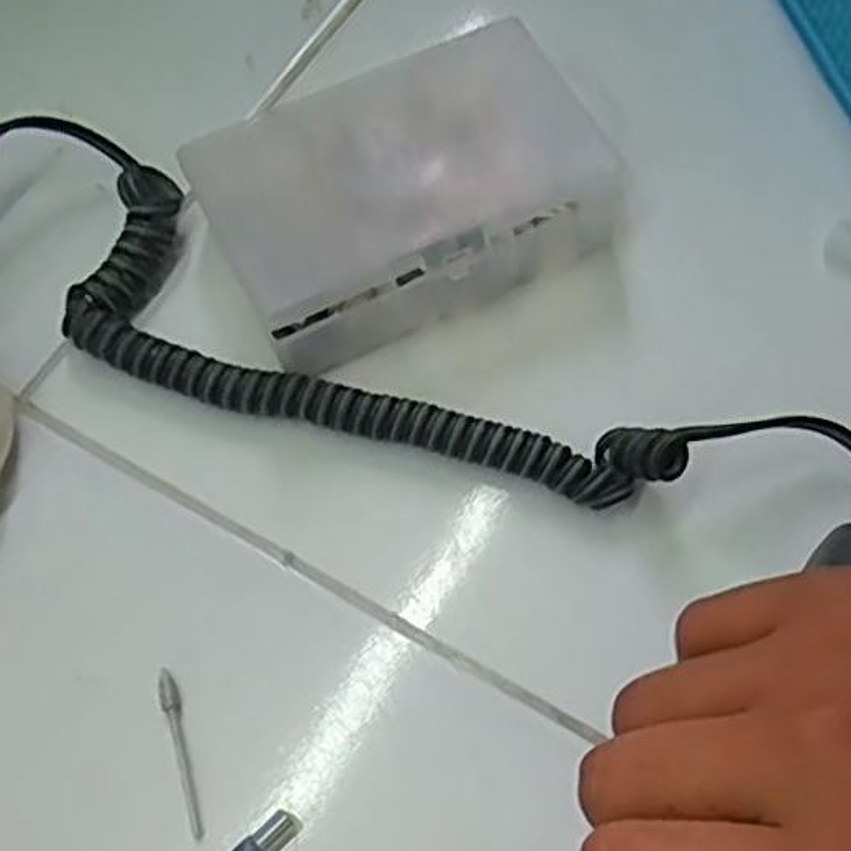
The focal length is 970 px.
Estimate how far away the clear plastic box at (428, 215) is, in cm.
29.8
